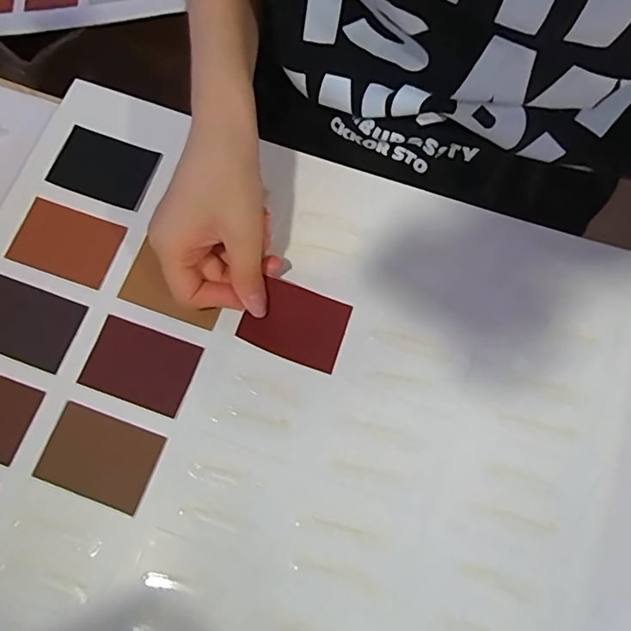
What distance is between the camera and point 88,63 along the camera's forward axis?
0.629m

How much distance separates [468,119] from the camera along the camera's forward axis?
31.1 centimetres

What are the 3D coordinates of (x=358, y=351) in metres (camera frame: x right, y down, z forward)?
(0.028, 0.023, 0.321)

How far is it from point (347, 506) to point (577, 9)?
27.5 centimetres

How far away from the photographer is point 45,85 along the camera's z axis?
0.608 meters

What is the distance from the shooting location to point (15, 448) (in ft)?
0.992

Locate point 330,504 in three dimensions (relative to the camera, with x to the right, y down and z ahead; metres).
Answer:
(0.009, 0.114, 0.299)

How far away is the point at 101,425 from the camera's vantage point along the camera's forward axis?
30.7 cm

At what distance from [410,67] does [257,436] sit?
24.5cm

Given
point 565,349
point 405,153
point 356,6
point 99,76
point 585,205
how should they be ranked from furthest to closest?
point 99,76 > point 585,205 > point 405,153 > point 565,349 > point 356,6

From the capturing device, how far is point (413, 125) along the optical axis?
32.4 centimetres

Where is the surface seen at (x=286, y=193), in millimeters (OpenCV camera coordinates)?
(-20, -86, 349)

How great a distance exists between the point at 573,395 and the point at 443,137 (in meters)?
0.186

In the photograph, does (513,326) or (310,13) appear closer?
(310,13)

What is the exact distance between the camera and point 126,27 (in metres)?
0.639

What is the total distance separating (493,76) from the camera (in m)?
0.259

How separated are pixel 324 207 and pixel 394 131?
6.8cm

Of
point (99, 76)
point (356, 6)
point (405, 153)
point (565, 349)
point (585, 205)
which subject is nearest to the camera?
point (356, 6)

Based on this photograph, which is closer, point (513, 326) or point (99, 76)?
point (513, 326)

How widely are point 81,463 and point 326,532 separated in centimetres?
15.5

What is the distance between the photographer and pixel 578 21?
0.207 metres

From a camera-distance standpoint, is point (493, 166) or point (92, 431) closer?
point (92, 431)

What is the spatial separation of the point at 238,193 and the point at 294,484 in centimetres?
17.7
